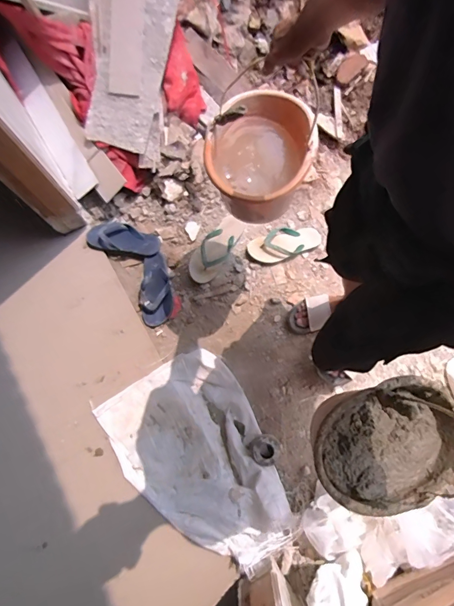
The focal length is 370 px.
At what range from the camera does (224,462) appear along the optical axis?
109.2cm

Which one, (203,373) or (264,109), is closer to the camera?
(264,109)

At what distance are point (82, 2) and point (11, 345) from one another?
1218 millimetres

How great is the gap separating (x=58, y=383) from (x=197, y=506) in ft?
1.887

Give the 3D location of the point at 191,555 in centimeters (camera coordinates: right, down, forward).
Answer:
(-10.1, 70.6, 103.2)

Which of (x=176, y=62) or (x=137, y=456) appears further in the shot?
(x=176, y=62)

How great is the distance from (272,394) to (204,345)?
270mm

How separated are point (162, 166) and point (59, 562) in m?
1.270

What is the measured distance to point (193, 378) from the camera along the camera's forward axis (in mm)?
1176

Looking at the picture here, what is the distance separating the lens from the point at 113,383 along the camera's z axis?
117.2cm

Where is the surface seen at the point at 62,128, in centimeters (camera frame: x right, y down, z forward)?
(-56.7, -60.0, 127.5)

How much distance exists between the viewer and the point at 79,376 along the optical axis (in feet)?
3.897

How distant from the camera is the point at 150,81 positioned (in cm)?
120.5

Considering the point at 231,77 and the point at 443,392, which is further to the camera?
the point at 231,77

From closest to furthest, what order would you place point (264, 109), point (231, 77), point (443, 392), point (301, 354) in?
point (443, 392), point (264, 109), point (301, 354), point (231, 77)

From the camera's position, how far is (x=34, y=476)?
1.095 metres

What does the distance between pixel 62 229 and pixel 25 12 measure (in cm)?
65.6

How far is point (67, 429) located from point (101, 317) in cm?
36.4

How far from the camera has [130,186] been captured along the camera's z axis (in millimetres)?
1315

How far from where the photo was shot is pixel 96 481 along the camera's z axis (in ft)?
3.604

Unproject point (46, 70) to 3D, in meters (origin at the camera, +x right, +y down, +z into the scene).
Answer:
(-0.611, -0.788, 1.255)

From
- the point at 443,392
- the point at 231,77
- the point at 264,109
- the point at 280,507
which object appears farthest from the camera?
the point at 231,77

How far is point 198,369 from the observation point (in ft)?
3.873
